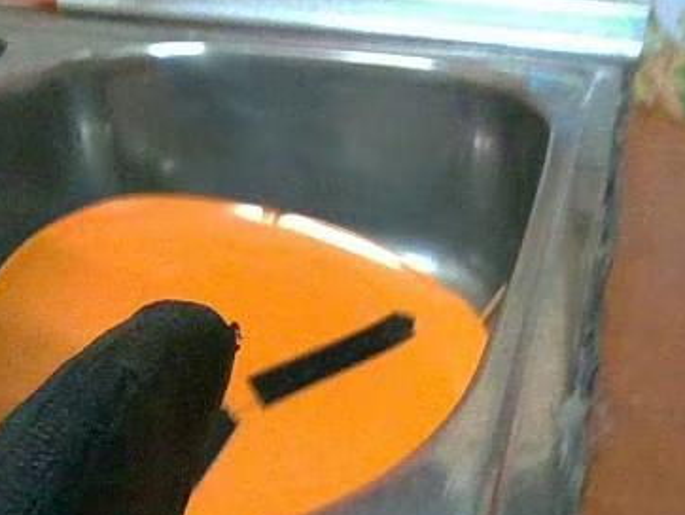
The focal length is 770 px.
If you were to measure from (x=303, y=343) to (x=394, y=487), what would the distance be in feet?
0.622

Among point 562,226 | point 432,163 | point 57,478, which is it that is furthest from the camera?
point 432,163

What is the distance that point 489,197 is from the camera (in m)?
0.445

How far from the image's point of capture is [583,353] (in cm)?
22.8

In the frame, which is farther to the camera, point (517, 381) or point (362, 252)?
point (362, 252)

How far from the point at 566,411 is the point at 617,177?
0.166 meters

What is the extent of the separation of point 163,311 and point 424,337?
27.1 centimetres

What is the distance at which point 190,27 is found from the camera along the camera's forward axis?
56.5cm

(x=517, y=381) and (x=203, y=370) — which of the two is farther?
(x=517, y=381)

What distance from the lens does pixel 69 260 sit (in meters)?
0.396

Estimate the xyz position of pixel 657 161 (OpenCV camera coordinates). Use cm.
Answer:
(15.1, -4.6, 35.2)

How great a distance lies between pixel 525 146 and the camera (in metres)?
0.407

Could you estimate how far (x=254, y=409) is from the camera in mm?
343

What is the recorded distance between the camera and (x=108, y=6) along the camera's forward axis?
596 mm

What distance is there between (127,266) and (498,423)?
0.258 meters

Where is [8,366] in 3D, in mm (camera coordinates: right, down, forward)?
(-150, 49, 358)

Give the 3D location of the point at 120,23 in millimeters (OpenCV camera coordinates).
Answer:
(-162, -172, 578)

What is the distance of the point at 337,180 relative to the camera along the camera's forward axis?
1.690ft

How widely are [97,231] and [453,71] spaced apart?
22.3 cm

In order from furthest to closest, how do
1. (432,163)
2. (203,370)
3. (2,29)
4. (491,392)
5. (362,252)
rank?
(2,29) > (432,163) > (362,252) > (491,392) > (203,370)

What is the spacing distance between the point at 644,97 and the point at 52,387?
39.2cm

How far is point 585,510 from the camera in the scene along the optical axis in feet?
0.591

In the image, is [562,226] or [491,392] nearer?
[491,392]
